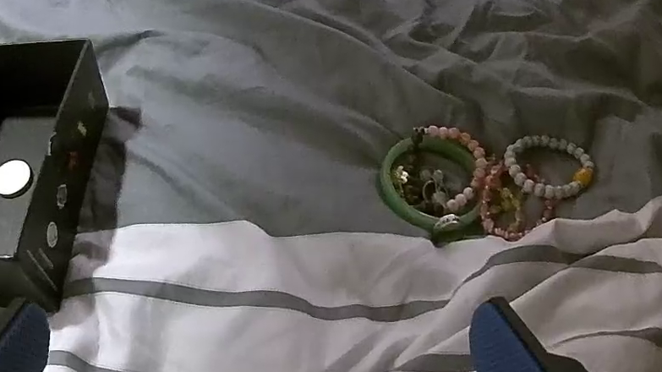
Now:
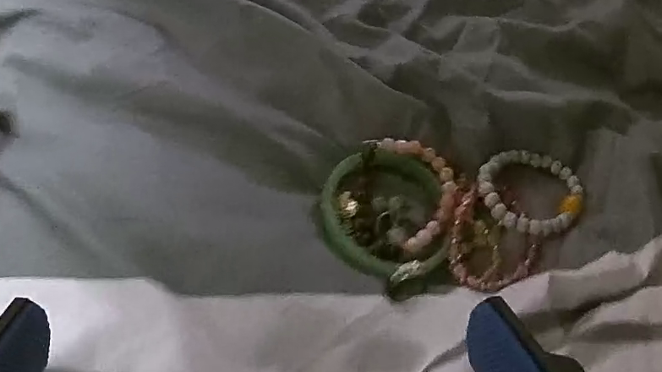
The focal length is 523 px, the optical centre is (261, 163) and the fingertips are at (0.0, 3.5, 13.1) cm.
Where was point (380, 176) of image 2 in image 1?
[426, 155]
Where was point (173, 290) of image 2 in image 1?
[269, 232]
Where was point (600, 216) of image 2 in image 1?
[607, 187]
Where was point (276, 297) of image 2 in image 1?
[345, 237]
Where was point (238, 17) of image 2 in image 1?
[316, 37]
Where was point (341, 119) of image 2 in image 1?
[396, 114]
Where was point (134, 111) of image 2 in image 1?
[237, 108]
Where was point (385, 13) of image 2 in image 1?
[433, 32]
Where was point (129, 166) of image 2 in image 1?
[234, 147]
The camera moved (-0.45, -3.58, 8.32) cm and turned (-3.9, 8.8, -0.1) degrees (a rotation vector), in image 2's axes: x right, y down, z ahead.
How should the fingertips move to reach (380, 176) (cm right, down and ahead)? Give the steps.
Match in image 1: (426, 155)
Lens distortion: small
Corrected for the turn = (426, 155) rotated by (3.9, -8.8, 0.1) degrees = (342, 120)
Parallax in y = 120 - 176 = -56 px
Pixels from centre = 120 - 163 = -43 px
Depth = (focal length · move down - pixels from centre · move ahead) / parallax = (523 · (-3.58) - (-43) · 8.32) / (-56) = (-1872.34 - (-357.76)) / (-56) = -1514.58 / (-56) = 27.0 cm
Right of the camera ≈ 6.3 cm
Down from the camera ≈ 0.7 cm
Offset = (right, down, depth) - fingertips = (6.3, 0.7, 27.0) - (0.0, 3.5, 13.1) = (6.3, -2.8, 13.9) cm
Between the fingers? no
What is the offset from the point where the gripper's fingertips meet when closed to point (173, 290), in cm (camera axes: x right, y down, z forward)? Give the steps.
Match in image 1: (269, 232)
Lens distortion: small
Corrected for the turn = (269, 232) rotated by (3.9, -8.8, 0.1) degrees = (188, 196)
Parallax in y = 196 - 290 = -94 px
Pixels from centre = 196 - 163 = 33 px
Depth = (focal length · move down - pixels from centre · move ahead) / parallax = (523 · (-3.58) - 33 · 8.32) / (-94) = (-1872.34 - 274.56) / (-94) = -2146.9 / (-94) = 22.8 cm
Right of the camera ≈ -3.9 cm
Down from the camera ≈ 5.7 cm
Offset = (right, down, depth) - fingertips = (-3.9, 5.7, 22.8) - (0.0, 3.5, 13.1) = (-3.9, 2.2, 9.7) cm
Between the fingers? no
